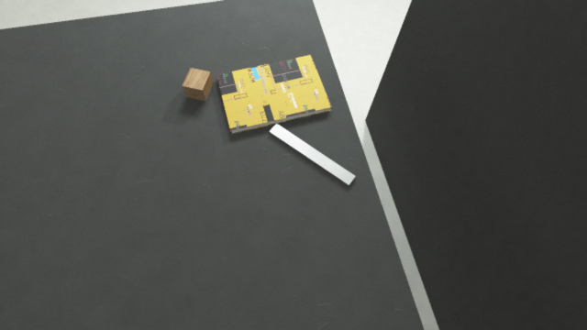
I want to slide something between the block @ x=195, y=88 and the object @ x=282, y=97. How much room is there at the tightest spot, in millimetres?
12 mm
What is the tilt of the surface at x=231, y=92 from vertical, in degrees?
90 degrees
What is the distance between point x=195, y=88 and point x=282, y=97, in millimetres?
192 mm
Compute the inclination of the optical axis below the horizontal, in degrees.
65 degrees
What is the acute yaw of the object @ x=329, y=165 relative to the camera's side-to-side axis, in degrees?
37 degrees
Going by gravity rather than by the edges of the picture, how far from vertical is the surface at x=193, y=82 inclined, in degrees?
90 degrees
